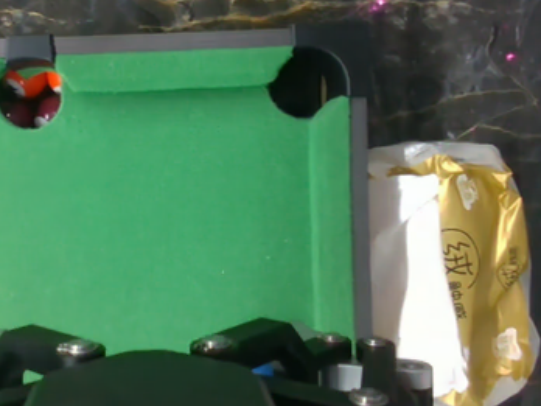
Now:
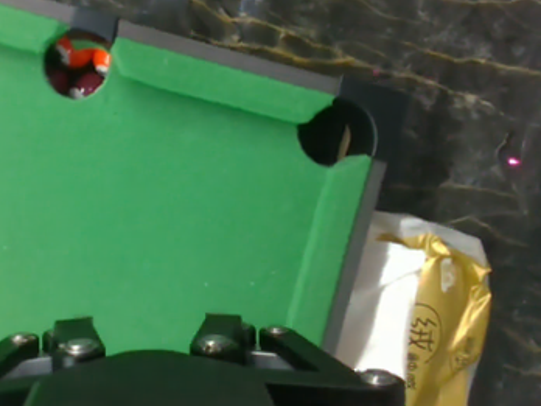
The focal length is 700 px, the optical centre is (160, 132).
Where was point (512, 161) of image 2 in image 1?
[507, 55]
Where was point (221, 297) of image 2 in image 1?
[242, 281]
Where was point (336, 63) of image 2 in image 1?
[295, 10]
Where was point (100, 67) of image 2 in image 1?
[56, 88]
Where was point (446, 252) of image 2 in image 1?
[459, 169]
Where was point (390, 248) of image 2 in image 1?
[401, 181]
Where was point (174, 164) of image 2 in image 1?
[154, 162]
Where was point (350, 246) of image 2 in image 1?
[353, 192]
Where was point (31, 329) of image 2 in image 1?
hidden
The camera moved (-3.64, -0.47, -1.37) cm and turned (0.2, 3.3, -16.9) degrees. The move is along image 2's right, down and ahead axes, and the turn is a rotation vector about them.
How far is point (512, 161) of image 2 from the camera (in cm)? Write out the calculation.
Match in image 1: (507, 55)
Lens distortion: small
Corrected for the turn = (507, 55) rotated by (-0.2, -3.3, 16.9) degrees = (465, 155)
Disparity in x = 465 - 512 = -47 px
Pixels from centre = 465 - 160 = 305 px
Depth = (focal length * move right - pixels from centre * move ahead) / disparity = (700 * (-3.64) - 305 * (-1.37)) / (-47) = (-2548 - (-417.85)) / (-47) = -2130.15 / (-47) = 45.3 cm
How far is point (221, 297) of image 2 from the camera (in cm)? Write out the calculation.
Match in image 1: (242, 281)
Lens distortion: small
Corrected for the turn = (242, 281) rotated by (-0.2, -3.3, 16.9) degrees = (155, 295)
Disparity in x = 155 - 221 = -66 px
Pixels from centre = 155 - 160 = -5 px
Depth = (focal length * move right - pixels from centre * move ahead) / disparity = (700 * (-3.64) - (-5) * (-1.37)) / (-66) = (-2548 - 6.85) / (-66) = -2554.85 / (-66) = 38.7 cm
